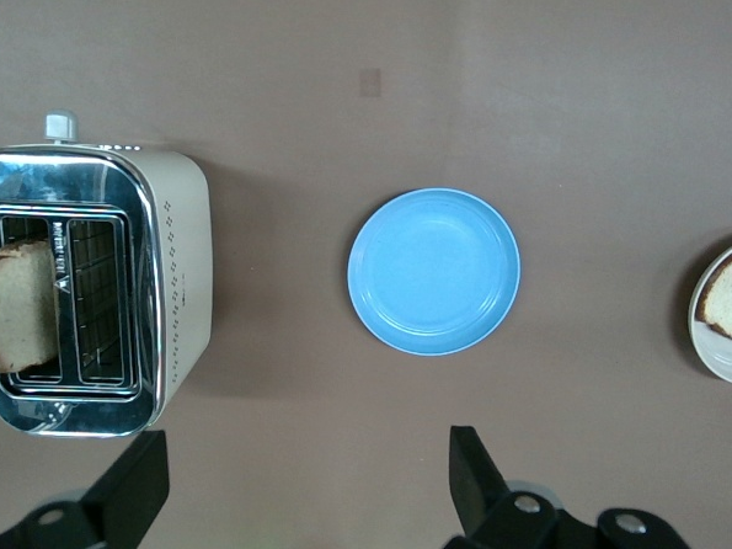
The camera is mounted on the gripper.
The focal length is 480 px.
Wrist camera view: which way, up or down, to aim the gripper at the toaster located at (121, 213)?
Up.
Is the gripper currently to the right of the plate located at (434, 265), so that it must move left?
No.
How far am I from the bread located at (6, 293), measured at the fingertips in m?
0.312 m.
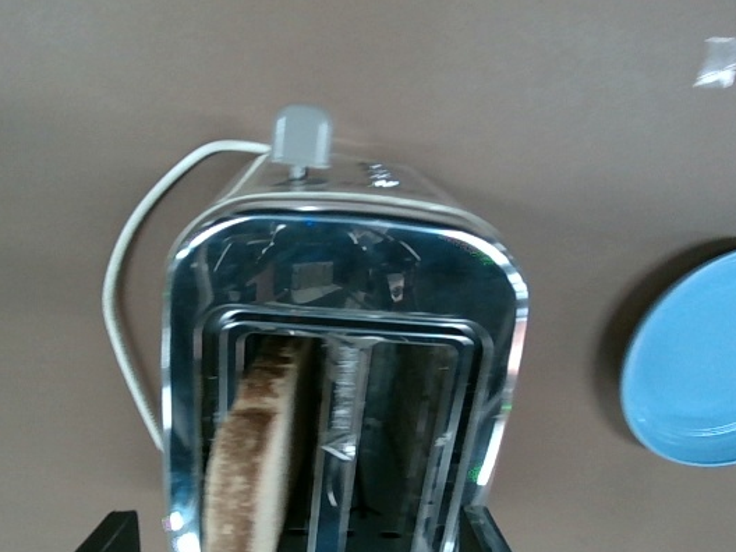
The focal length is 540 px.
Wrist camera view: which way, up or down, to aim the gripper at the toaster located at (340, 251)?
Up.
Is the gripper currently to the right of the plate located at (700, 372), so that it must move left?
No.
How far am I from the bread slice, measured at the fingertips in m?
0.044 m.
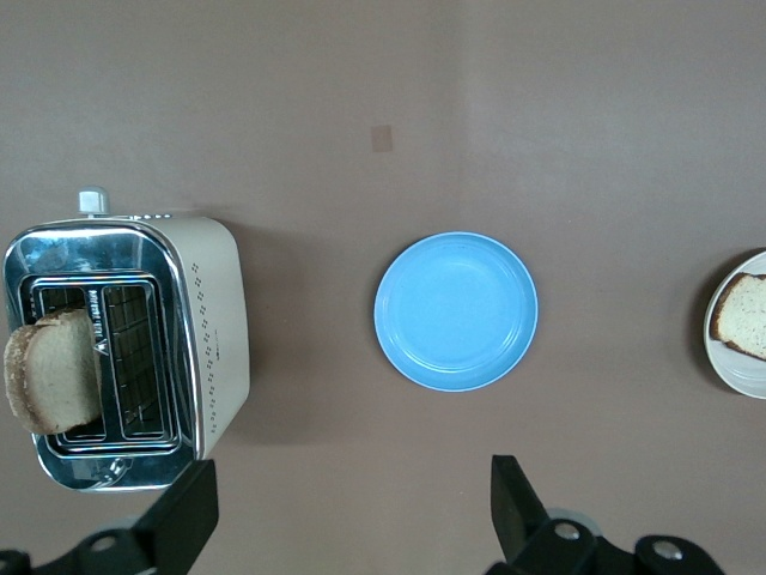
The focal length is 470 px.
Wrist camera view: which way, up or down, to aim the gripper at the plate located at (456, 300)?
Up.
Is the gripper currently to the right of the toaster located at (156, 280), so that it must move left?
Yes.
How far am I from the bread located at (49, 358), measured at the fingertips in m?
0.337 m.
